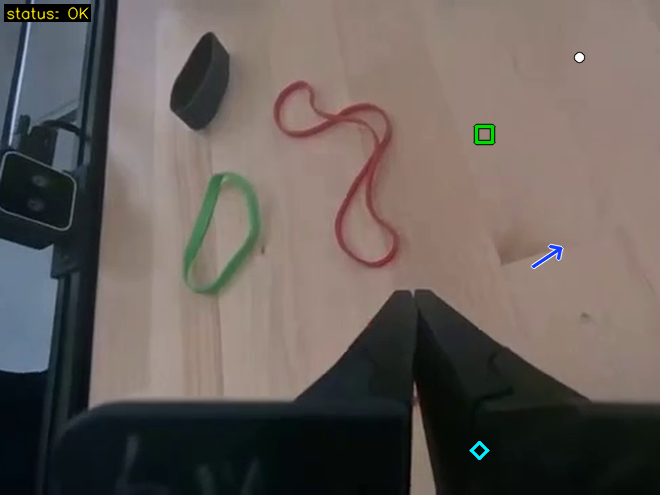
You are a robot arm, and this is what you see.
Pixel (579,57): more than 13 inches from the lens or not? No
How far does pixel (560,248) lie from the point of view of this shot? 6.7 inches
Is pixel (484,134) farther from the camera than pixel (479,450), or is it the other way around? Pixel (484,134)
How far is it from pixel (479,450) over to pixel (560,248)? 5.2 inches
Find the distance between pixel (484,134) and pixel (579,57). 2.1 inches
